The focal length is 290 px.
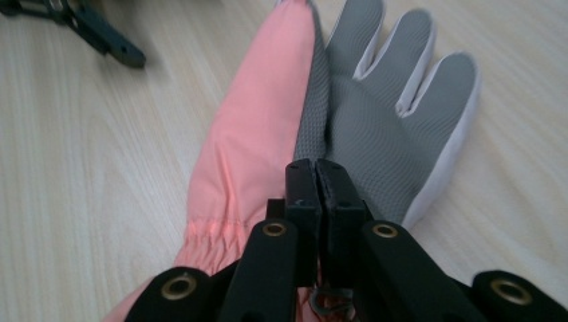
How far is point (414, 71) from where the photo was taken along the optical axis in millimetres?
155

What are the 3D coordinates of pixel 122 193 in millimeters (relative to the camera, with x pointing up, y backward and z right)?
(-18, -160, -89)

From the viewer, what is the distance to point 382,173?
0.372 ft

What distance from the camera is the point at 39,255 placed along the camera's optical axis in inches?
5.94

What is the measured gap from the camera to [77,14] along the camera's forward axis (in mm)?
161

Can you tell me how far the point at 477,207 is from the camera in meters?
0.137

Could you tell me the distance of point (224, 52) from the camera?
192 millimetres

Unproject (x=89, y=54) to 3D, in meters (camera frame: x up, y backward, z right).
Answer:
(0.077, -0.206, -0.138)

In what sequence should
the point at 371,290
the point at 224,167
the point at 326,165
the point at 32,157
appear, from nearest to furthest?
the point at 371,290 → the point at 326,165 → the point at 224,167 → the point at 32,157

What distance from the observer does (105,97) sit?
18.9 centimetres

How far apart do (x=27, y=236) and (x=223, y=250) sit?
0.401 feet

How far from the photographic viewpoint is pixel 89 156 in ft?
0.565

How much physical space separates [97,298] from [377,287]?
0.141 m

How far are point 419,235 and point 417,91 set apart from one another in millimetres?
75

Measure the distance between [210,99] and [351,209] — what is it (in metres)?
0.131

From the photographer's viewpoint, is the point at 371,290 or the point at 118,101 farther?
the point at 118,101

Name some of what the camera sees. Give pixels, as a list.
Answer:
- palm-up glove (375, 128)

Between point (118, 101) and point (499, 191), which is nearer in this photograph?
point (499, 191)
